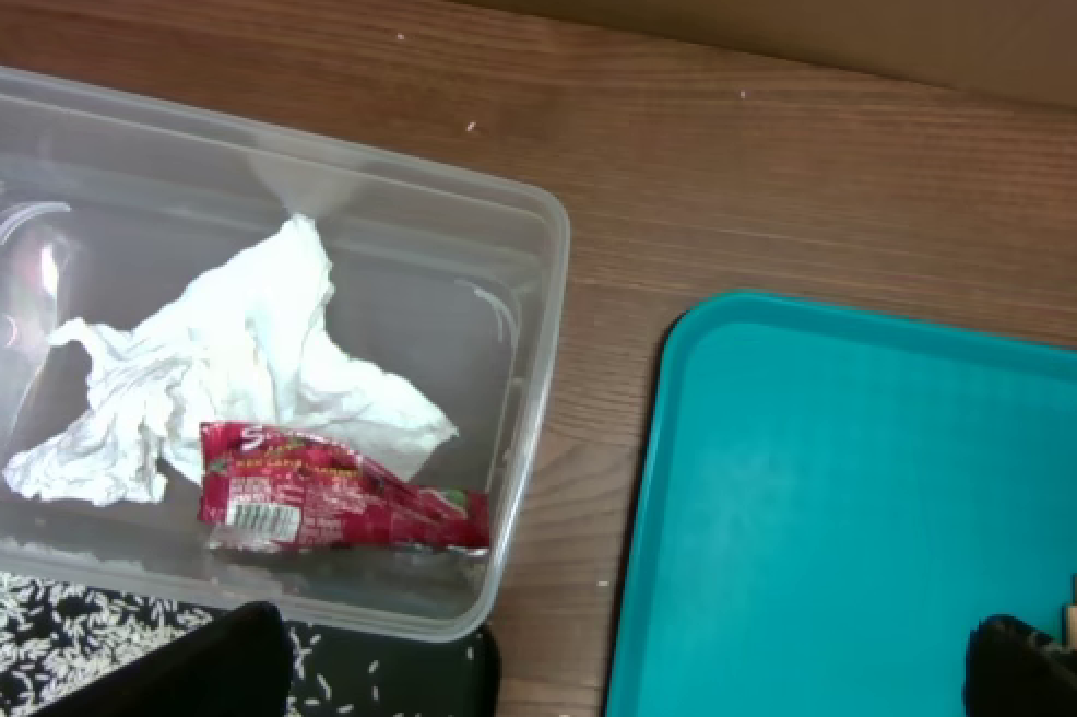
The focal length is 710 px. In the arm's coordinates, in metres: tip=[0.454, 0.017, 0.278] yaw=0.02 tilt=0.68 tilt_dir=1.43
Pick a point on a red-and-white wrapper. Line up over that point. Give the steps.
Red-and-white wrapper: pixel (296, 495)
Going straight down, the gripper lands at: (559, 569)
Error right in the picture: about -0.124 m
Error up in the picture: about 0.033 m
Picture right, in the arm's axes = (cos(yaw), sin(yaw)) = (cos(0.02), sin(0.02)) = (1.000, 0.020)
Picture up, in the arm's axes = (-sin(yaw), cos(yaw)) = (-0.020, 1.000)
Move = error right * picture right + error up * picture up = -0.124 * (1.000, 0.020) + 0.033 * (-0.020, 1.000) = (-0.125, 0.031) m
Goal = tip + move = (0.454, 0.017) + (-0.125, 0.031) = (0.329, 0.048) m
Length of the move = sqrt((-0.125)^2 + 0.031^2) = 0.129 m
Lined up already (within 0.02 m)? 0.129 >= 0.02, so no
